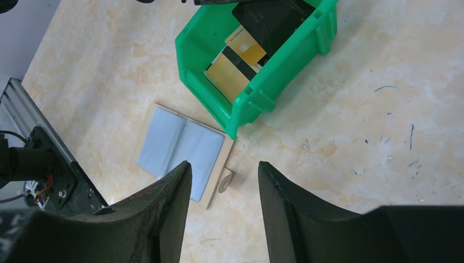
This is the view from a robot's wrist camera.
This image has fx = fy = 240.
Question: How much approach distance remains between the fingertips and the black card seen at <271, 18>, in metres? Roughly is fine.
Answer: about 0.17 m

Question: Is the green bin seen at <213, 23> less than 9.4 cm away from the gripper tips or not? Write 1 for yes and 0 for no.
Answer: 0

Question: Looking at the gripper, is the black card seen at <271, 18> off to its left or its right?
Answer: right

